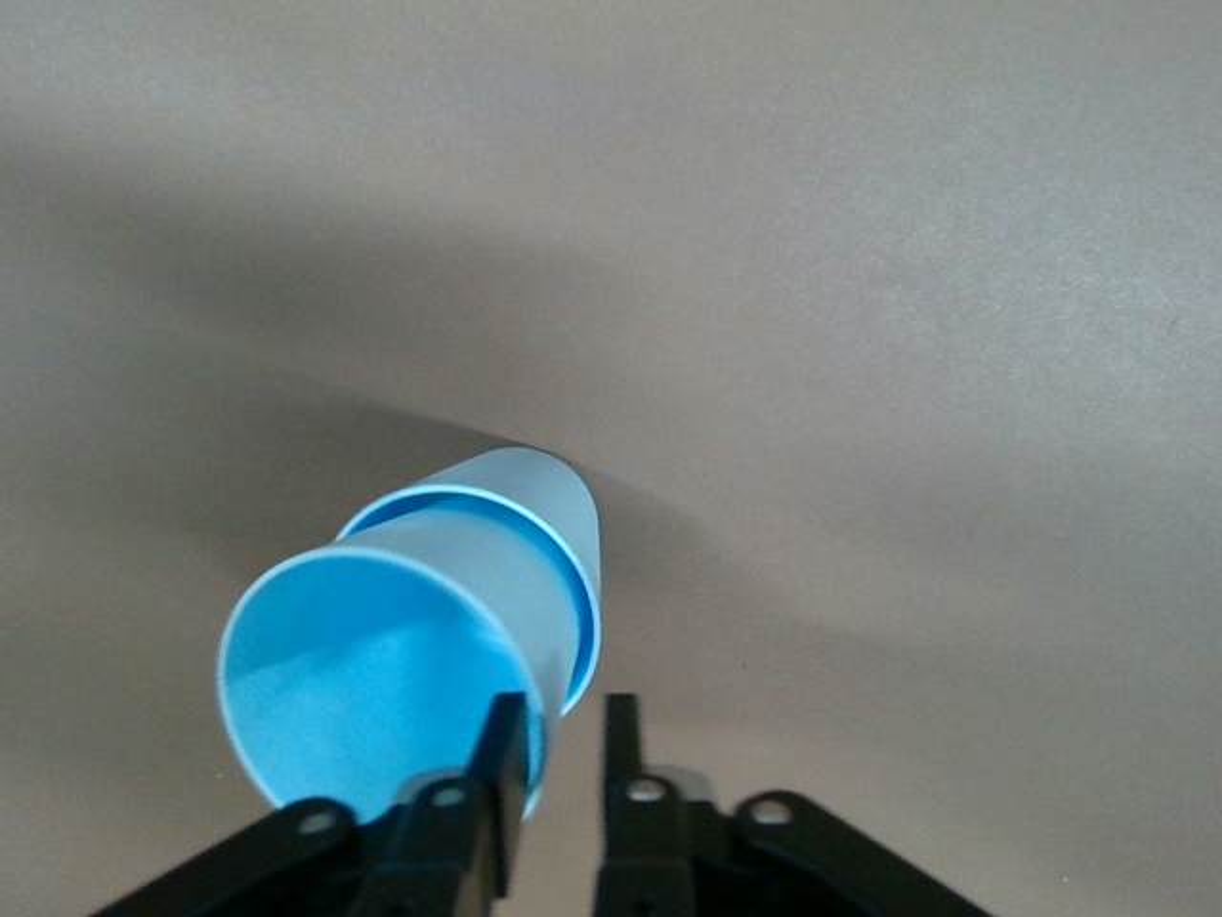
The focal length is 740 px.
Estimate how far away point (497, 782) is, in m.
0.125
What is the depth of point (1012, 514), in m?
0.255
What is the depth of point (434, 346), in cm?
25.9
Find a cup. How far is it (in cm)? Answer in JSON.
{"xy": [371, 648], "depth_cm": 19.8}
